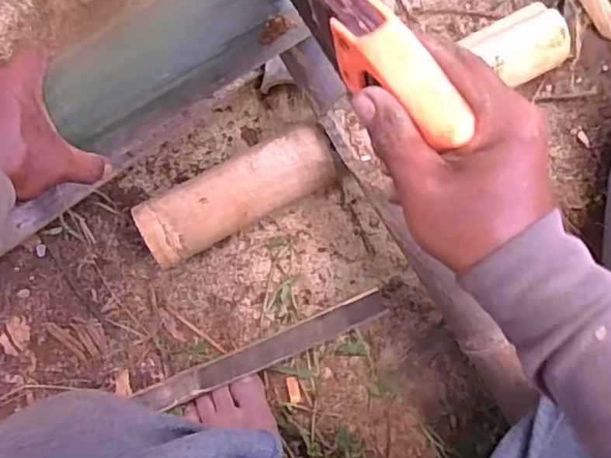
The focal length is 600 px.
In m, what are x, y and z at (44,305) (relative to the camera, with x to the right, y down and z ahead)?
(-0.279, 0.082, 0.614)

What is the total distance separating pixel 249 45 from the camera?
0.462m

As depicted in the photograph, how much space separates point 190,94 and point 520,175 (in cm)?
27.4

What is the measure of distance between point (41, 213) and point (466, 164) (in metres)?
0.490

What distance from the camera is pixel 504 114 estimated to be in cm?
28.8

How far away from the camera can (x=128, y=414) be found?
25.2 centimetres

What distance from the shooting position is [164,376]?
23.89 inches

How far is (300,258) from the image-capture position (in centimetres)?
64.6

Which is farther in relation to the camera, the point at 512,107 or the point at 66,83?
the point at 66,83

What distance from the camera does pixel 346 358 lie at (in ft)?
2.058

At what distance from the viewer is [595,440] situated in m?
0.289

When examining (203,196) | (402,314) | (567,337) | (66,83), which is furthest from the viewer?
(402,314)

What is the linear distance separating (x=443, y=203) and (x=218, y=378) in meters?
0.368

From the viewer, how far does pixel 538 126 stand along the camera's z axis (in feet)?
0.943

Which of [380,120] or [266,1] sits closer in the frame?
[380,120]

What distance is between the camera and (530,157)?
0.289m

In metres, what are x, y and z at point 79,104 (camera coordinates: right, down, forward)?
(-0.168, -0.091, 0.432)

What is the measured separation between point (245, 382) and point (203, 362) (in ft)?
0.159

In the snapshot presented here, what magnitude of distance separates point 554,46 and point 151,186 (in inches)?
17.83

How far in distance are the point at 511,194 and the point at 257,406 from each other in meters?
0.385

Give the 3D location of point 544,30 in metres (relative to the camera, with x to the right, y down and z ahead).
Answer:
(0.244, -0.203, 0.648)

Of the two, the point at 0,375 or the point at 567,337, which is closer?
the point at 567,337

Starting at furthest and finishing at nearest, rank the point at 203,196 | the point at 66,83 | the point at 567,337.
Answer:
1. the point at 203,196
2. the point at 66,83
3. the point at 567,337
